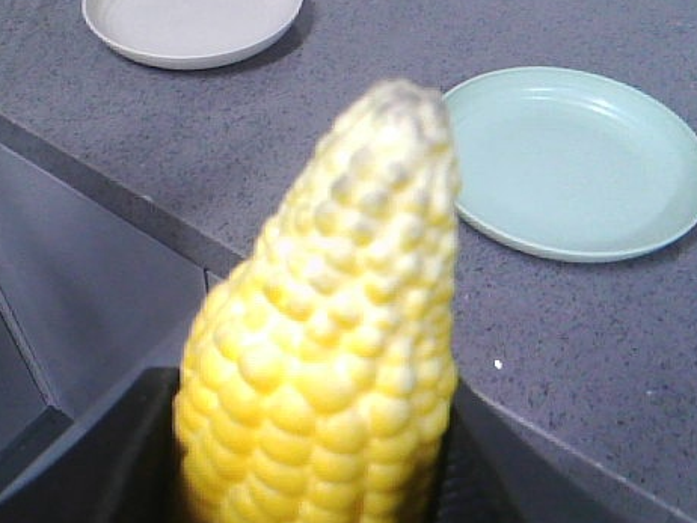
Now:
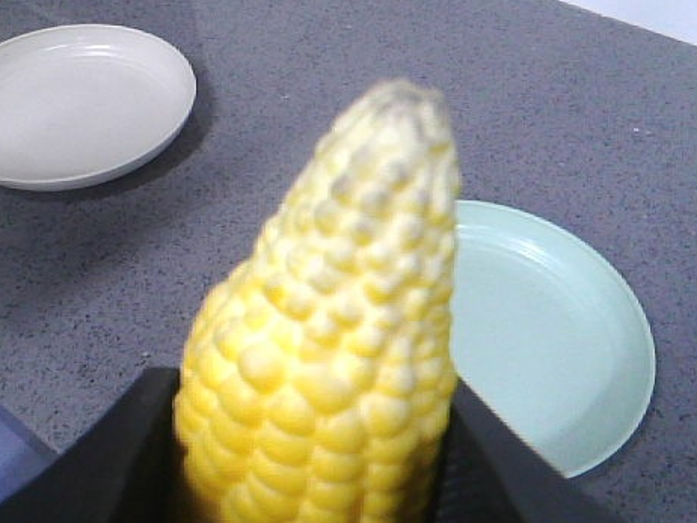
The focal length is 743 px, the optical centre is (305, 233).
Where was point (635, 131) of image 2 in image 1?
[679, 25]
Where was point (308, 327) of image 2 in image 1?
moved
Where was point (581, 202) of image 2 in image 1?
[638, 76]
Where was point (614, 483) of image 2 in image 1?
[682, 265]
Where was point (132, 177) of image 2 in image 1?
[254, 61]
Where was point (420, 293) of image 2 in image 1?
moved
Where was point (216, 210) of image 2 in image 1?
[330, 85]
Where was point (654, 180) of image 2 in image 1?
out of view
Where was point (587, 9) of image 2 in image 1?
out of view
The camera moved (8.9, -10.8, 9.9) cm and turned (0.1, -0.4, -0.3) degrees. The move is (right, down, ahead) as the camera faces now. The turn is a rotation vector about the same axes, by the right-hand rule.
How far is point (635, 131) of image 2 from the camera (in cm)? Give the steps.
In image 1: (679, 25)
Lens distortion: small
Without the rotation = (679, 25) rotated by (-0.1, 0.4, 0.3) degrees = (686, 28)
Shift in y = 28 − 131 = -103 px
Pixels from centre = 28 − 233 = -205 px
Depth = (focal length × move down − pixels from centre × move ahead) / shift = (743 × (-10.8) − (-205) × 9.9) / (-103) = (-8024.4 − (-2029.5)) / (-103) = -5994.9 / (-103) = 58.2 cm
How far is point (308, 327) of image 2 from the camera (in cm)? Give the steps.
In image 1: it moved, so can't triangulate
Depth by eye ≈ 9.2 cm
